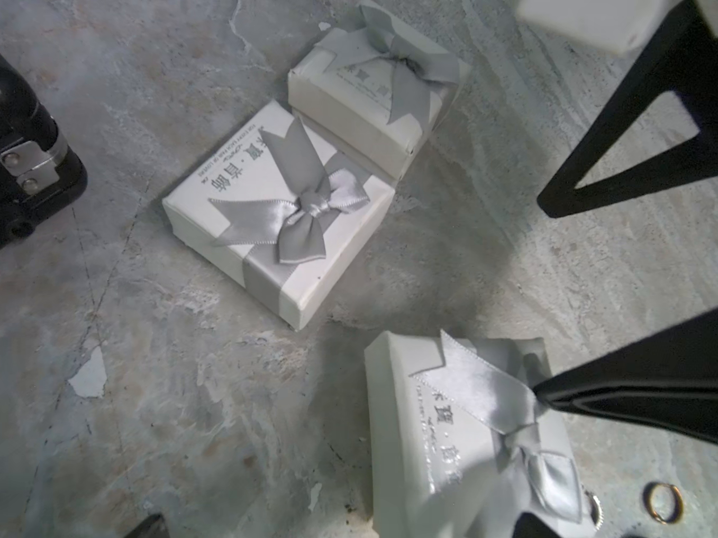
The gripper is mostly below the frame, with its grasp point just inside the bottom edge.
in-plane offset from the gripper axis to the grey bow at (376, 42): Right: 19 millimetres, up: 127 millimetres.
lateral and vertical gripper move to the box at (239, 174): Left: 44 millimetres, up: 72 millimetres.
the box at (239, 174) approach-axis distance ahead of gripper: 104 millimetres.
